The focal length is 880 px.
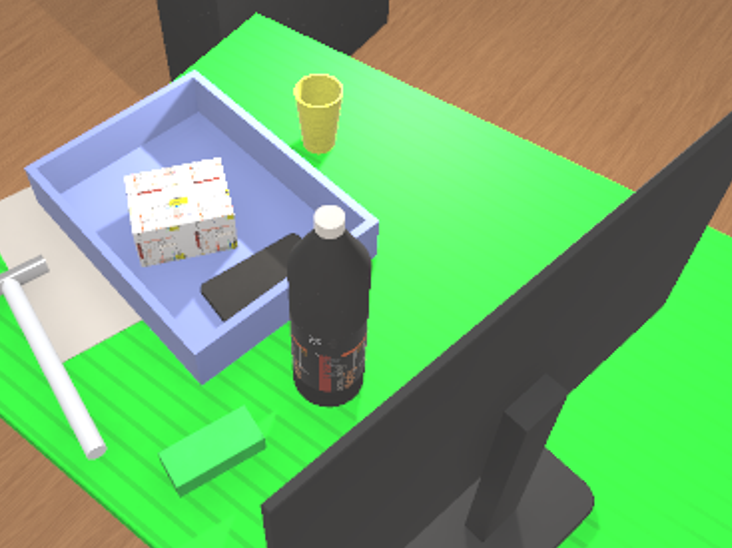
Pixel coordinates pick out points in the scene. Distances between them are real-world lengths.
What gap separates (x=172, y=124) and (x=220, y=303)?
0.348 metres

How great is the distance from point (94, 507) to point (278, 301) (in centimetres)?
101.5

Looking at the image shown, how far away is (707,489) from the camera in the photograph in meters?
1.044

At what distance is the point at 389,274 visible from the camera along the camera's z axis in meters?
1.195

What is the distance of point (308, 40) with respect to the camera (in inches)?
57.78

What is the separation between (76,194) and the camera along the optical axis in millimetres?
1249

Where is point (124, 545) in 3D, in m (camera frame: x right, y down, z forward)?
(-0.502, 0.562, 1.818)

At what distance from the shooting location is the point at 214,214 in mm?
1141

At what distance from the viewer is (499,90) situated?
264.6 centimetres

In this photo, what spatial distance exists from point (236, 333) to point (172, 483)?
18.8 cm

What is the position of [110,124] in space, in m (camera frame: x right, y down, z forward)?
(-0.369, -0.216, 1.234)

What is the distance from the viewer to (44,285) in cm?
115.7

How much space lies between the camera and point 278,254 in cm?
119.1

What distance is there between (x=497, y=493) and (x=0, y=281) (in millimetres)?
686

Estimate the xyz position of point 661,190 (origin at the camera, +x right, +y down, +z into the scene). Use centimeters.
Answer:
(21.8, -6.3, 68.5)

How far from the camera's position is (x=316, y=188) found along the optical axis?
1.203 m
